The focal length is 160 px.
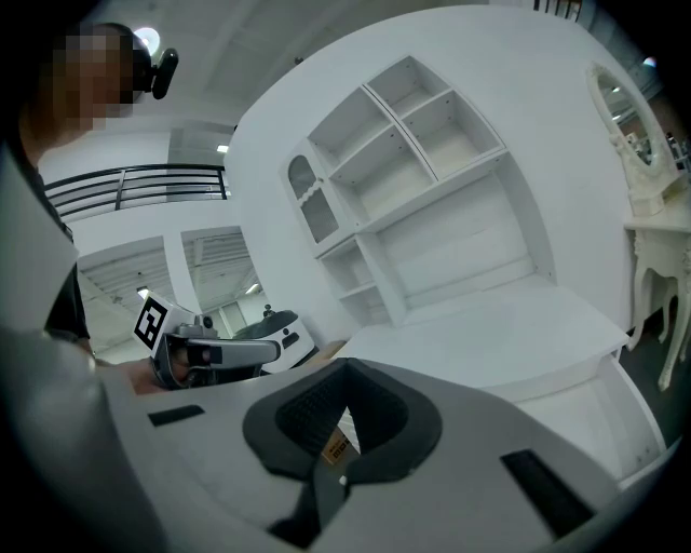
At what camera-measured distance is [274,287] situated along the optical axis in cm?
174.5

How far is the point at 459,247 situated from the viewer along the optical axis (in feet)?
2.308

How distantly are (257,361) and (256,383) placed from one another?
0.402 ft

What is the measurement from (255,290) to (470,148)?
6213mm

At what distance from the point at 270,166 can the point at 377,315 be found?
165.2 centimetres

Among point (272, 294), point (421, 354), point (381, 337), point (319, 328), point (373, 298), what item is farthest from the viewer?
point (272, 294)

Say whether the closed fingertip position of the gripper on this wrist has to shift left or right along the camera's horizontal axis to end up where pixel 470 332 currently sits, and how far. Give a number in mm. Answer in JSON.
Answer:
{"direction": "right", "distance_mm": 421}

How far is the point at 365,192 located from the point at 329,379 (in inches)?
38.87

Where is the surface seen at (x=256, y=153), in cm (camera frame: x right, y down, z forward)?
(-101.1, -136.5, 141.9)

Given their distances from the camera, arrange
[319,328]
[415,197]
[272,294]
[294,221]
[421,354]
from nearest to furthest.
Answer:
[421,354] < [415,197] < [294,221] < [319,328] < [272,294]

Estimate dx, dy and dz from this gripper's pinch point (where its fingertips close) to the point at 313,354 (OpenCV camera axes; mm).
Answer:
(-281, 613, 1190)

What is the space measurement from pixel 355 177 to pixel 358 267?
0.544 metres

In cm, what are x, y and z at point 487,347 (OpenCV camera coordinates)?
(39.4, 19.9, 35.4)

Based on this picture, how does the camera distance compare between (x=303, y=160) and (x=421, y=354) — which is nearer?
(x=421, y=354)

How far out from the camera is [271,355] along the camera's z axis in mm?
169

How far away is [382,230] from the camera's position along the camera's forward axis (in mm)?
906

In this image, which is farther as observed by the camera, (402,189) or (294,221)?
(294,221)

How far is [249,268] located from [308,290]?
9.535 ft

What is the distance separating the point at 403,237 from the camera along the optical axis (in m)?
0.850

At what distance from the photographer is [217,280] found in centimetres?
305.2

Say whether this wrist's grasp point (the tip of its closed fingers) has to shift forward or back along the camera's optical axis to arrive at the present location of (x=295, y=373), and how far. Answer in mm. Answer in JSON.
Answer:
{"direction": "back", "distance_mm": 20}

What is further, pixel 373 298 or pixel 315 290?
pixel 315 290

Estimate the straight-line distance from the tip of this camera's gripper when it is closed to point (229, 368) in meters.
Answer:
0.140

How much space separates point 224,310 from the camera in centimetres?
474.9

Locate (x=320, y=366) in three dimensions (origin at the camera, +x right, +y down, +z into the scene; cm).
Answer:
(-1.8, 5.9, 9.8)

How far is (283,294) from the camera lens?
1.666 metres

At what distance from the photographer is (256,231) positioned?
1704 mm
